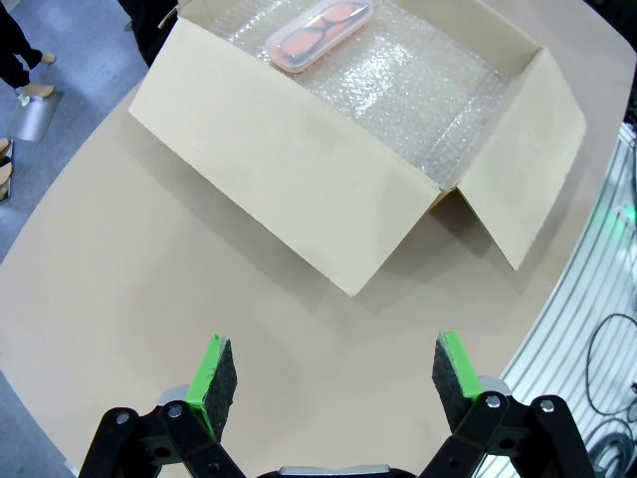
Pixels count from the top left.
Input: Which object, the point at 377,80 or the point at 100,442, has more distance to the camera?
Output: the point at 377,80
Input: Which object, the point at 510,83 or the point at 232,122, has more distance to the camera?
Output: the point at 510,83
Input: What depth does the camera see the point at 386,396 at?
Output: 0.360m
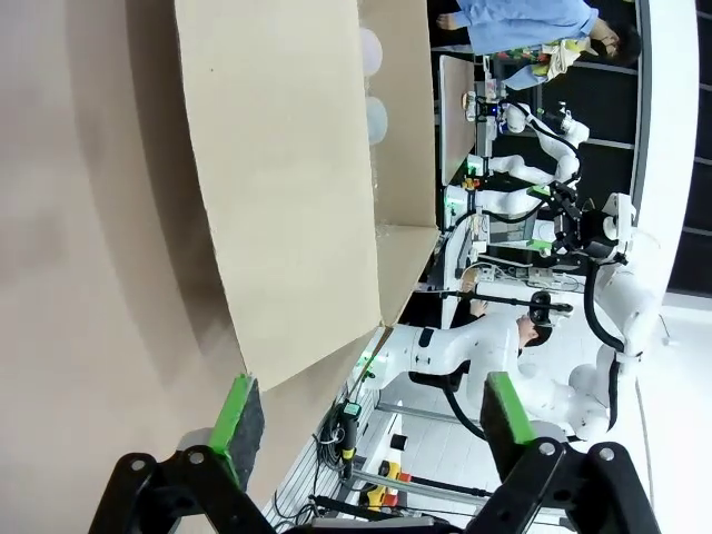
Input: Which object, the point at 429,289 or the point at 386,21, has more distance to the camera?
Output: the point at 429,289
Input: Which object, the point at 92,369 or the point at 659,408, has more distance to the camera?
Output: the point at 659,408
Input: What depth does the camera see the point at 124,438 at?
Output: 0.215m
